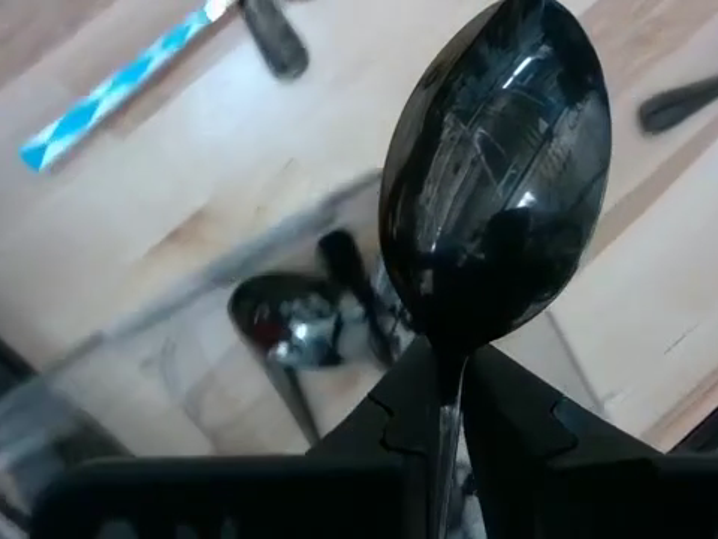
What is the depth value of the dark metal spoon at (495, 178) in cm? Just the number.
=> 8.6
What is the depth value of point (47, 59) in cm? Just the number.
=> 22.4
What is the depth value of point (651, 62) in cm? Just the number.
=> 24.3
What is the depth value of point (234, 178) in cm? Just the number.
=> 23.6
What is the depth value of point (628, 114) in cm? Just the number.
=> 24.6
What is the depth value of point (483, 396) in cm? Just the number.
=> 7.8
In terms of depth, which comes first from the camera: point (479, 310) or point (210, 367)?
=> point (479, 310)
